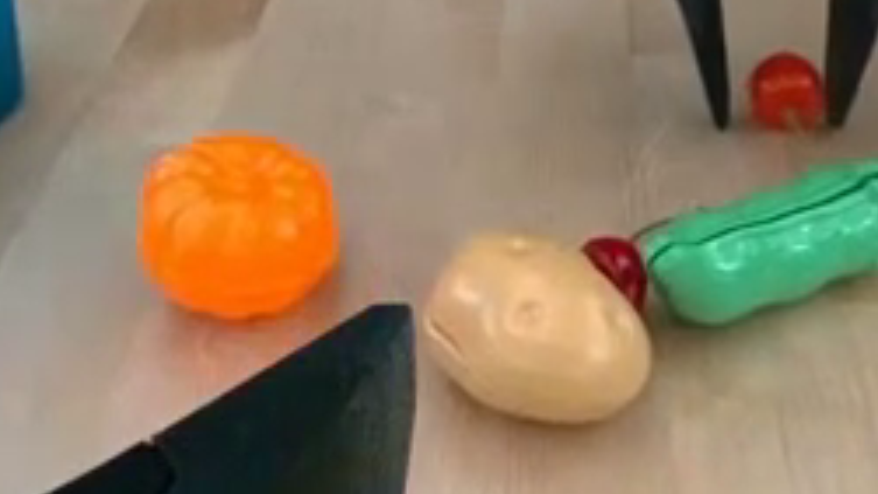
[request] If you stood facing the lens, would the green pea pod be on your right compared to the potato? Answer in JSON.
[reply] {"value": "no"}
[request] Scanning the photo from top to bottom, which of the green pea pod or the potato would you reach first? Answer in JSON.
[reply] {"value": "the green pea pod"}
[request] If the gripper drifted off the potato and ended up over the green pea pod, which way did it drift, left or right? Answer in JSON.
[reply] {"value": "right"}
